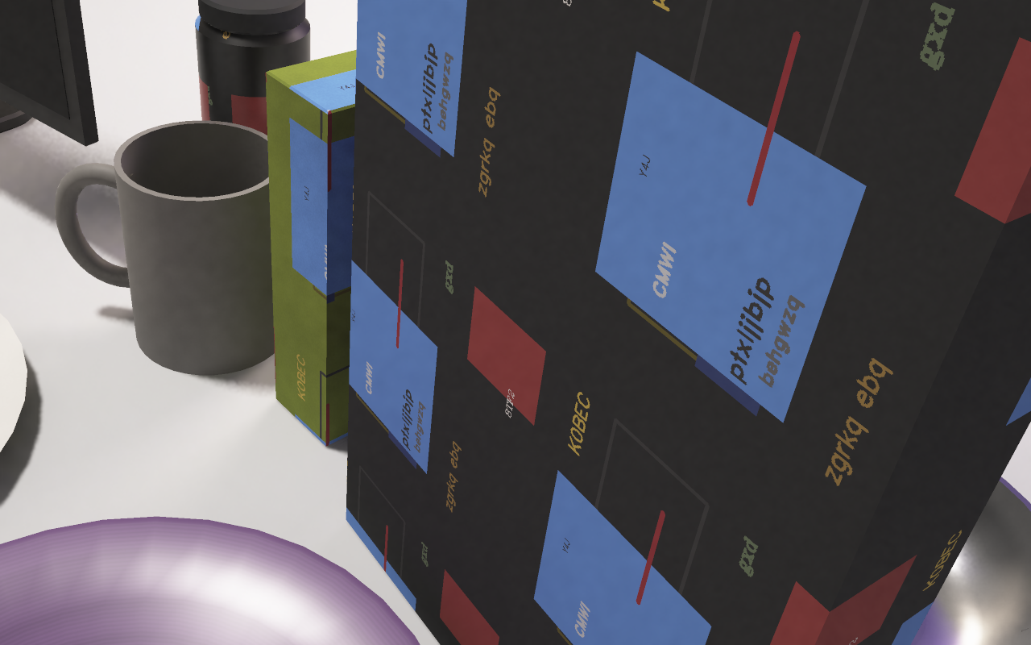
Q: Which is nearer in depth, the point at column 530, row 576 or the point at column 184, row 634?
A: the point at column 530, row 576
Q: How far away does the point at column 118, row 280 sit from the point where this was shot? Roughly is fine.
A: 0.53 meters
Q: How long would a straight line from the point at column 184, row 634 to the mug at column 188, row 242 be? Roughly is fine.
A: 0.17 meters
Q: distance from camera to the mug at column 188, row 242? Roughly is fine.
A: 0.47 meters
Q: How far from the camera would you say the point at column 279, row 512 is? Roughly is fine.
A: 0.45 meters
